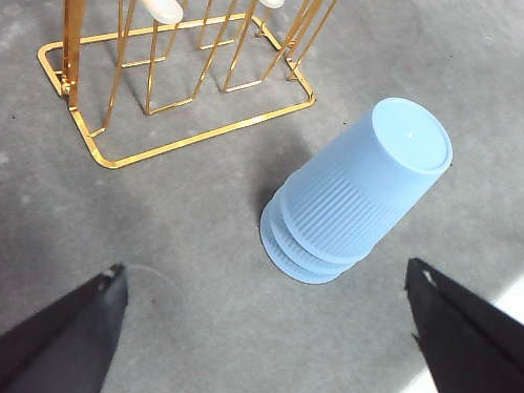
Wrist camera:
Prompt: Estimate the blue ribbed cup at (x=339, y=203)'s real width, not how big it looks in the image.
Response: approximately 6.7 cm

